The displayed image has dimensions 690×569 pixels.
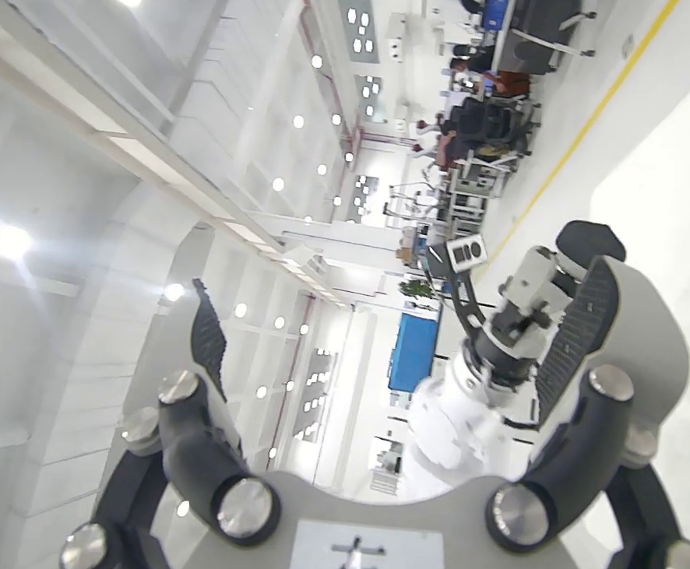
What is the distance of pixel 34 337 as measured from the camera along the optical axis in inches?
119.70

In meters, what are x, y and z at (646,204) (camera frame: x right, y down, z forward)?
(0.446, -0.118, 0.502)

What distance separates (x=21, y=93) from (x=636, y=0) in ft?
13.859

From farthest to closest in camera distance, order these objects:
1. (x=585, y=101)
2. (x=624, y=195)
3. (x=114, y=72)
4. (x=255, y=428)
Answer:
(x=255, y=428)
(x=114, y=72)
(x=585, y=101)
(x=624, y=195)

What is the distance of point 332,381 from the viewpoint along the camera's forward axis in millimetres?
6469

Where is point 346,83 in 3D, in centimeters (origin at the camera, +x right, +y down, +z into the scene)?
(5.7, -349.4, 614.9)

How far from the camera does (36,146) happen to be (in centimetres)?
280.3

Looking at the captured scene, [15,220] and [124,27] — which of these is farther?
[124,27]

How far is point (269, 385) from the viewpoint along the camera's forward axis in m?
6.031

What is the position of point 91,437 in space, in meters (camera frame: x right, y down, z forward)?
(-2.188, 1.319, 3.347)

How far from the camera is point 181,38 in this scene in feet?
12.192

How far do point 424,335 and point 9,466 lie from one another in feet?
11.239

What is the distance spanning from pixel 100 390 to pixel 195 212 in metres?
1.900

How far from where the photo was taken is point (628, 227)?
544 mm

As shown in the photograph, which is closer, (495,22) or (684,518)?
(684,518)

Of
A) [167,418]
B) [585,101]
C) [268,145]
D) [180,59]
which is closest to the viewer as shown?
[167,418]

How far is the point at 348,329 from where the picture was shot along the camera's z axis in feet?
21.294

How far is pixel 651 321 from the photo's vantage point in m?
0.077

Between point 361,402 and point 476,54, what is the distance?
16.798 feet

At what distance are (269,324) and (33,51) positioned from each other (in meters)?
4.276

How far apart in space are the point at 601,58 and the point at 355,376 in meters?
5.215

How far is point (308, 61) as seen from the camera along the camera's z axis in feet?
17.094

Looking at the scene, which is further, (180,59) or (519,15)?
(180,59)
